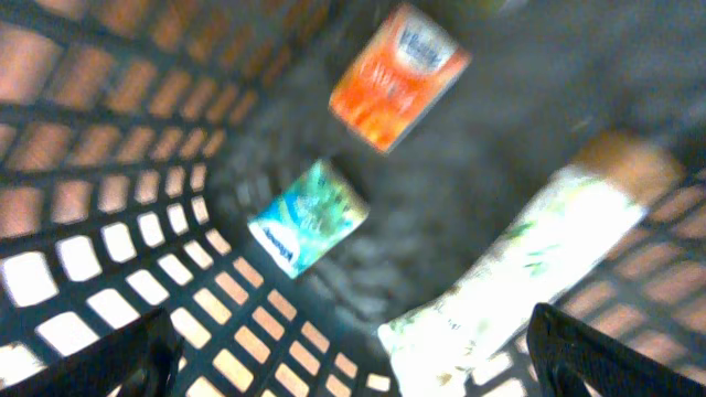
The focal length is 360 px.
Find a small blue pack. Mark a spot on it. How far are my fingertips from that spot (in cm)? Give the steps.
Where the fingertips would meet: at (350, 326), depth ~ 9.5 cm
Small blue pack: at (310, 215), depth ~ 24.4 cm
Ahead = object depth - fingertip depth = 24.4 - 9.5 = 14.9 cm
Right of the fingertips ~ -2.9 cm
Down from the fingertips ~ -2.3 cm
Distance = sqrt(ahead**2 + right**2 + down**2) = sqrt(14.9**2 + (-2.9)**2 + (-2.3)**2) = 15.4 cm
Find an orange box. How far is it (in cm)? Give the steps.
Pixel: (397, 75)
Edges: (362, 50), (429, 108)
Size in pixels = sqrt((429 - 362)**2 + (108 - 50)**2) = 89 px
True size ~ 5.5 cm
Distance from the camera = focal length * true size / size in pixels = 360 * 5.5 / 89 = 22.2 cm
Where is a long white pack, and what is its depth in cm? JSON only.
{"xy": [519, 277], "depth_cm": 20.9}
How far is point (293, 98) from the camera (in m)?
0.26
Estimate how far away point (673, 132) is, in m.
0.22
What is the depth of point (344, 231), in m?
0.24
